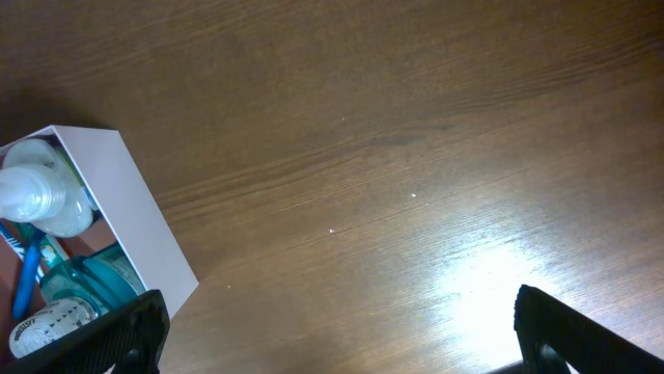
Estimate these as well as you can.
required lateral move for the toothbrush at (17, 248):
Left.
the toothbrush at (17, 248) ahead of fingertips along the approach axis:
21.6 centimeters.
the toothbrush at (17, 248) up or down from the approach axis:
Down.
